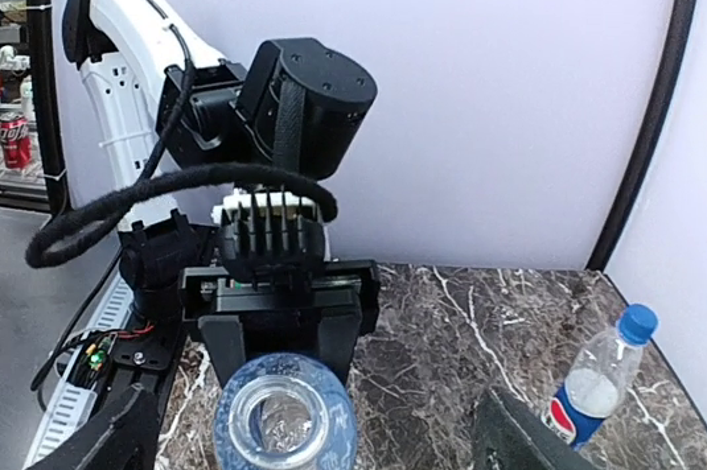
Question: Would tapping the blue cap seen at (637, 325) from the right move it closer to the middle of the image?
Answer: Yes.

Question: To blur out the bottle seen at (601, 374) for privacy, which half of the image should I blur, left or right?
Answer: Right.

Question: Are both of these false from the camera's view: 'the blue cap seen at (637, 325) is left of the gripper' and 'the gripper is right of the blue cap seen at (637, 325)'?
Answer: Yes.

